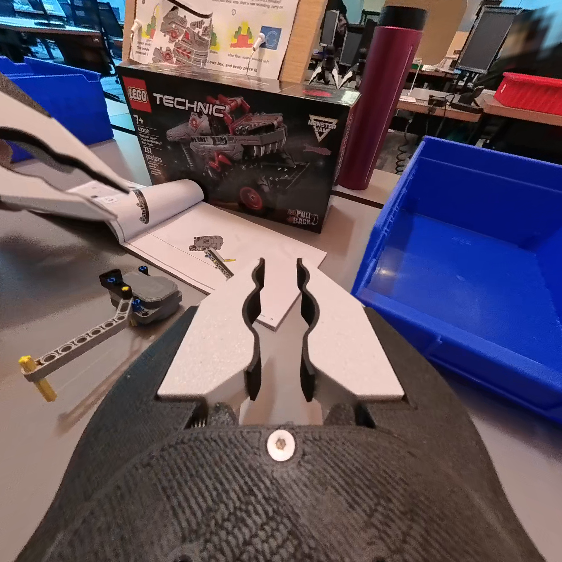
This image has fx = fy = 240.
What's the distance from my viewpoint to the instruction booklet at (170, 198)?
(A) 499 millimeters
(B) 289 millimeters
B
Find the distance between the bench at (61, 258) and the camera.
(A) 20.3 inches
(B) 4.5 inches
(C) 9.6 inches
C
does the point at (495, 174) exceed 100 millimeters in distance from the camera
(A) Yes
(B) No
A
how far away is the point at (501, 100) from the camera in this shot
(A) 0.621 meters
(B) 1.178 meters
B
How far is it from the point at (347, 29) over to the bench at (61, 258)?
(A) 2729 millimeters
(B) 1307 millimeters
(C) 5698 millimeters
A
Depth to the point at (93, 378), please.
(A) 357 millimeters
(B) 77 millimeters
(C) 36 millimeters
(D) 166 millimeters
D
